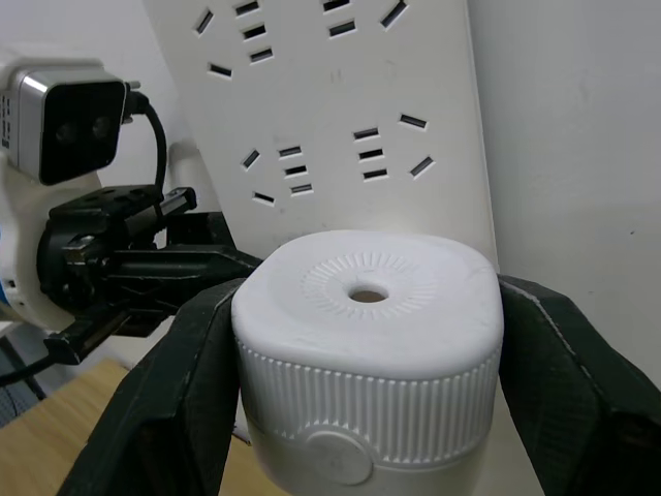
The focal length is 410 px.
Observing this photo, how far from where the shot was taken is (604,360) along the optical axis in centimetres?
6.3

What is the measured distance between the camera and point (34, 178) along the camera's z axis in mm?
149

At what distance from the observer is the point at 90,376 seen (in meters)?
0.513

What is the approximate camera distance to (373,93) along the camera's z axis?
0.335ft

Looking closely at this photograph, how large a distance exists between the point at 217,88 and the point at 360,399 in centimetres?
9.3

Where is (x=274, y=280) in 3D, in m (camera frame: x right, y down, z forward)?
(-0.013, 0.008, 0.094)

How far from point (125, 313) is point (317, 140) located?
11.1 cm

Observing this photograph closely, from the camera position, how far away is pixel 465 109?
9.9 centimetres

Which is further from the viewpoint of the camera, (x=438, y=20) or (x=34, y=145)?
(x=34, y=145)

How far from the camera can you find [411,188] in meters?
0.112

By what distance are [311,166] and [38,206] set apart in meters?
0.121

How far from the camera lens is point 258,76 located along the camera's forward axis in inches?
4.25

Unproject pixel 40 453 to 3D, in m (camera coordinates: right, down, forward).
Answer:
(-0.305, 0.214, 0.415)

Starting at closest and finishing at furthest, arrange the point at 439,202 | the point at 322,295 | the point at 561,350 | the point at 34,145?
the point at 561,350 < the point at 322,295 < the point at 439,202 < the point at 34,145

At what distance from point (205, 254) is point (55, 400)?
477mm

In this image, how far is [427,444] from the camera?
0.071 meters

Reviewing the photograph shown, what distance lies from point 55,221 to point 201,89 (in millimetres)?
94

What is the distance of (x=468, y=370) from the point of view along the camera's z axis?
0.068 m

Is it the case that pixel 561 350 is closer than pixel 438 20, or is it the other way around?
pixel 561 350

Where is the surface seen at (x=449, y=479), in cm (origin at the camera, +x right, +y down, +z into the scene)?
(2.2, 4.4, 7.6)

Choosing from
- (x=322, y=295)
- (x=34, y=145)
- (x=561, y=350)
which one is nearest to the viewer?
(x=561, y=350)

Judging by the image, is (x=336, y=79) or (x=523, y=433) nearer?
(x=523, y=433)

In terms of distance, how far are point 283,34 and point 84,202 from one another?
0.119m
